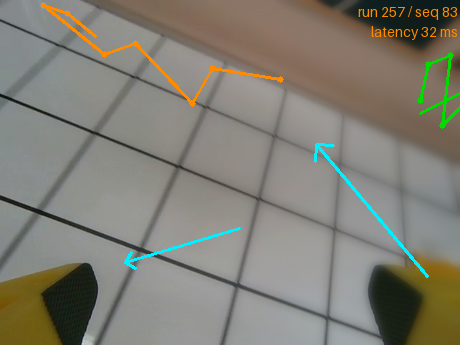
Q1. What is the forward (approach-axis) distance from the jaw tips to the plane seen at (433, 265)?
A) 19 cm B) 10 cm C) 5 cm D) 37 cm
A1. A)

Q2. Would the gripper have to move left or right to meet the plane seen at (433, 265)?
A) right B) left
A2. A)

